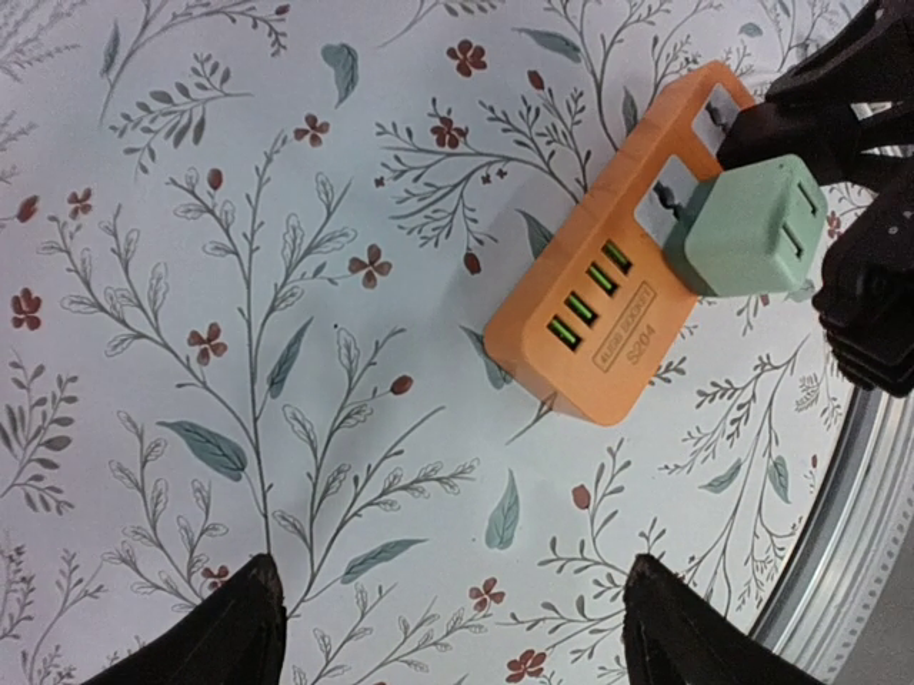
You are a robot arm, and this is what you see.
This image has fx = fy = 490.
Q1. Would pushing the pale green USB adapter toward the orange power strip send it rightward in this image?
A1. no

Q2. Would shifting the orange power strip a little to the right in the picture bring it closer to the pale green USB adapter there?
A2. yes

